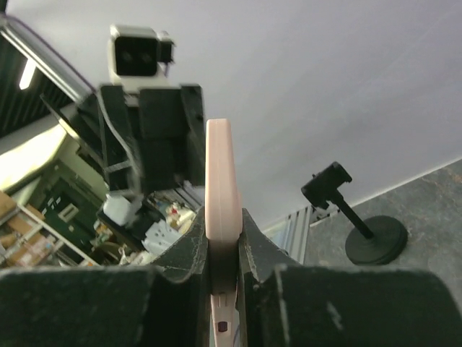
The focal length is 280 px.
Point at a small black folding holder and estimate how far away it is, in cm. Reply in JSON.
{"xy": [377, 238], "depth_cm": 49.9}
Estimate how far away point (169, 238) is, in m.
0.58
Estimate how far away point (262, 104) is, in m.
0.66
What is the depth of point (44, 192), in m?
4.01
